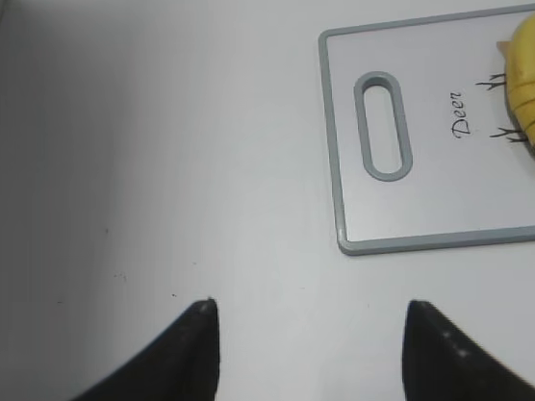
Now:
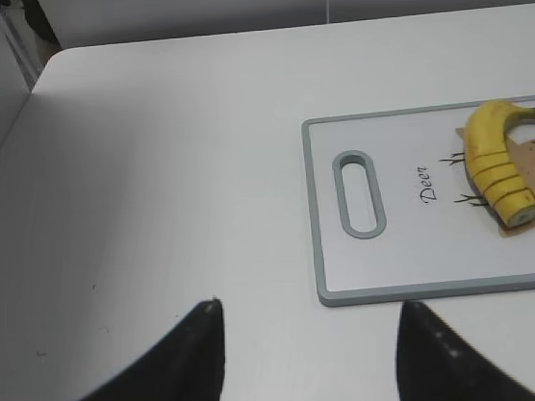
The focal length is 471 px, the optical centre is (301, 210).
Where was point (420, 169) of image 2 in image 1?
[453, 96]
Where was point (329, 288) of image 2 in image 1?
[350, 238]
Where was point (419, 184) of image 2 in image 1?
[451, 114]
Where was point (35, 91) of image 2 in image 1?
out of view
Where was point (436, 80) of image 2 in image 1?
out of view
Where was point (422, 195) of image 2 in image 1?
[455, 128]
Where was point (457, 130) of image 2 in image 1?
[499, 44]
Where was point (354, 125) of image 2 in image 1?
[380, 37]
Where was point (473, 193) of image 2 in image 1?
[512, 126]
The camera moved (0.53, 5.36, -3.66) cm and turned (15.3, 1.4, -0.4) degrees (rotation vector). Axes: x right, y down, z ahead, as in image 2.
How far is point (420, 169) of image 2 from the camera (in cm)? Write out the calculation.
In image 1: (453, 96)
Lens distortion: small
Corrected for the turn = (453, 96) rotated by (-15.3, -1.4, 0.4) degrees = (437, 225)
Parallax in y = 225 - 169 = 56 px
Pixels from centre = 225 - 210 = 15 px
Depth = (focal length * move down - pixels from centre * move ahead) / parallax = (471 * 5.36 - 15 * (-3.66)) / 56 = (2524.56 - (-54.9)) / 56 = 2579.46 / 56 = 46.1 cm
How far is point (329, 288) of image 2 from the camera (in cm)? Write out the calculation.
In image 1: (350, 238)
Lens distortion: small
Corrected for the turn = (350, 238) rotated by (-15.3, -1.4, 0.4) degrees = (340, 370)
Parallax in y = 370 - 288 = 82 px
Pixels from centre = 370 - 210 = 160 px
Depth = (focal length * move down - pixels from centre * move ahead) / parallax = (471 * 5.36 - 160 * (-3.66)) / 82 = (2524.56 - (-585.6)) / 82 = 3110.16 / 82 = 37.9 cm
